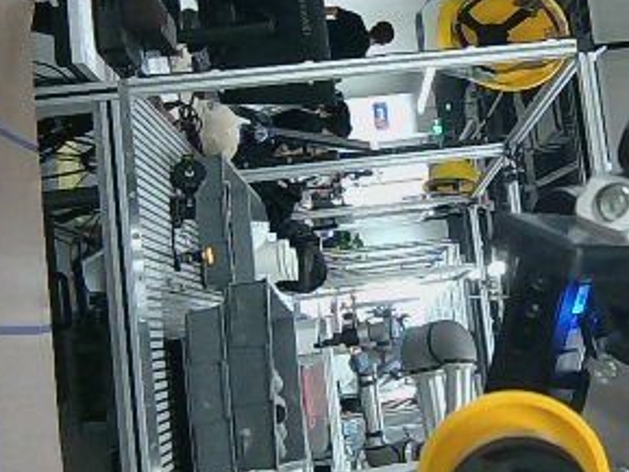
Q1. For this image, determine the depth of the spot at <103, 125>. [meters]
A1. 1.81 metres

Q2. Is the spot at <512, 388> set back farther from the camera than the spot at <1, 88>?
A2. No

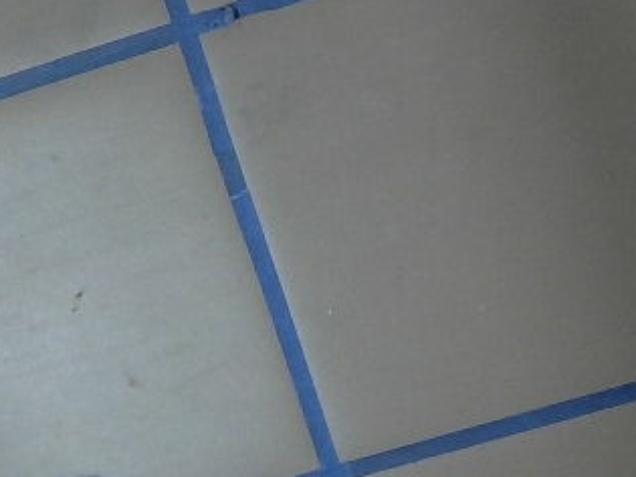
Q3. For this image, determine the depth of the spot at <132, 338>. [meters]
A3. 0.48 metres

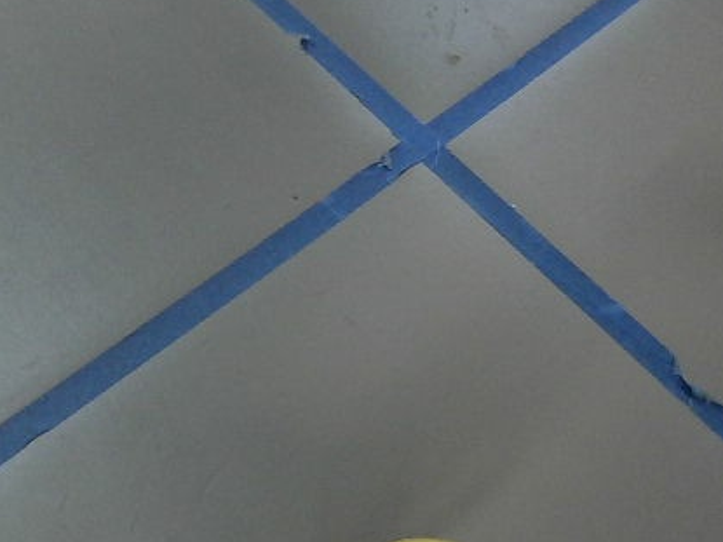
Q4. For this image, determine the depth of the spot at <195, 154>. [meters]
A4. 0.27 metres

